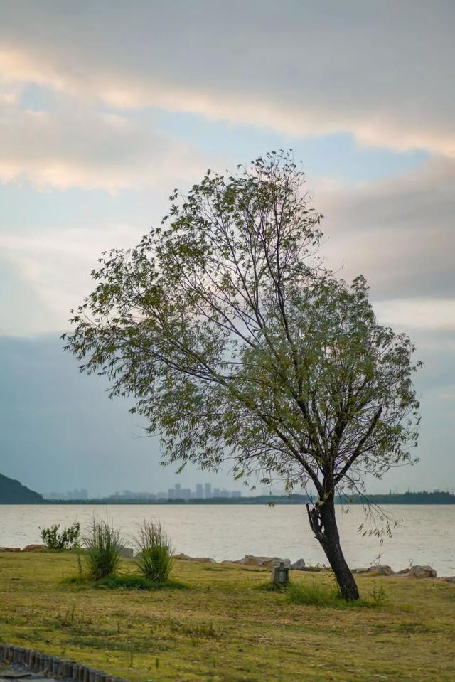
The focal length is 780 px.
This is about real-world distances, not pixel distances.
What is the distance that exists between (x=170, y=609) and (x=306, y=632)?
2.65 m

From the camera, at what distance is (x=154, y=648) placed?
873cm

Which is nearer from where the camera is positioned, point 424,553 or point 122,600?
point 122,600

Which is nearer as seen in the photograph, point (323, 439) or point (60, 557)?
point (323, 439)

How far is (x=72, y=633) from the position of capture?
924 centimetres

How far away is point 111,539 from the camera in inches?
665

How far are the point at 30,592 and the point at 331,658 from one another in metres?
7.54

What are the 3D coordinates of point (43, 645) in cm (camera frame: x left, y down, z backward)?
(195, 321, -819)

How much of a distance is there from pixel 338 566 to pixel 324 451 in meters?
2.33

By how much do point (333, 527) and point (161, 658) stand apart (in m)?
7.59

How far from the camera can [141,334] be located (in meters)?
15.0

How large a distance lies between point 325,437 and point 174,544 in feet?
122

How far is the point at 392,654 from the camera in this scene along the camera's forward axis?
9531 mm

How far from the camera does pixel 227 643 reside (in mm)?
9531

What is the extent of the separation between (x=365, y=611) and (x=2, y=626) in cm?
721

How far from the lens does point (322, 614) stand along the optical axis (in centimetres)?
1340

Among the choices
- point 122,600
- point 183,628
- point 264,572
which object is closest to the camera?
point 183,628

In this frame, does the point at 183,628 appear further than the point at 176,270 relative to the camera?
No

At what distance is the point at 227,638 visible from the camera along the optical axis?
991 centimetres

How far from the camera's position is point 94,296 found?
50.6ft

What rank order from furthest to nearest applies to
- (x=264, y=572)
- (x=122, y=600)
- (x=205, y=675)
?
(x=264, y=572) → (x=122, y=600) → (x=205, y=675)

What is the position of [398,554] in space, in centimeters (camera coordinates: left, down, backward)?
(-959, 1196, -4353)

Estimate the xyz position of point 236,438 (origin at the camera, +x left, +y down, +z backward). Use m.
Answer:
(-0.16, 1.81, -14.40)
